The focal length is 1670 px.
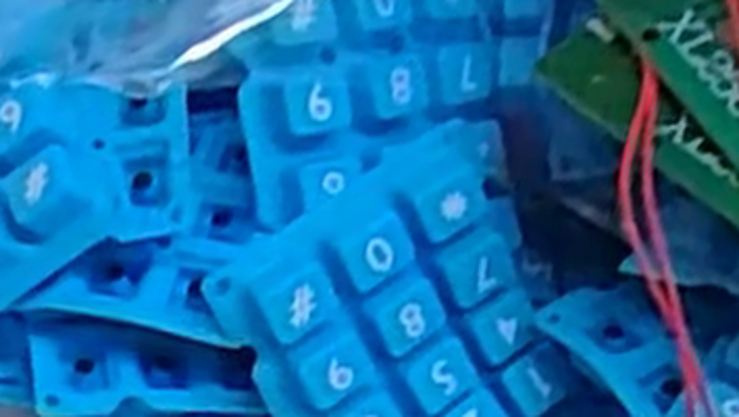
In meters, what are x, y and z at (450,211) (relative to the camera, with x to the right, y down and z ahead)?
(0.013, 0.001, 0.273)

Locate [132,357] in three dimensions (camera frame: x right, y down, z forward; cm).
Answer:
(-4.1, 2.6, 29.0)

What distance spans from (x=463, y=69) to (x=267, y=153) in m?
0.039

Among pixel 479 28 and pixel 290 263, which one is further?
pixel 479 28

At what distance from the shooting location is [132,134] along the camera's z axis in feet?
0.901

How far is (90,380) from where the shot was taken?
288mm

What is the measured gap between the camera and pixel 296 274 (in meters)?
0.264

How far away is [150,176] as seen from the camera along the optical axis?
27.3cm

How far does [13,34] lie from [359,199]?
0.066 m

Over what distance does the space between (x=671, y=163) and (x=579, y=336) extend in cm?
4.2

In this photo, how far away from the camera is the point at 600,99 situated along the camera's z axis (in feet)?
0.846

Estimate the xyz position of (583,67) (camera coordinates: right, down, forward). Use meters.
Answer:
(0.034, -0.022, 0.261)

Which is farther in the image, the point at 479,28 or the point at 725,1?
the point at 479,28

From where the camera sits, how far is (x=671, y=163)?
0.248m

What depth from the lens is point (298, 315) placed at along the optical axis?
265 mm

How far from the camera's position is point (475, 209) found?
0.906ft

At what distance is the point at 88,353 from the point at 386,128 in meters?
0.065

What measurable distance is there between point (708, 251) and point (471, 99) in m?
0.053

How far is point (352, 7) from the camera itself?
276mm
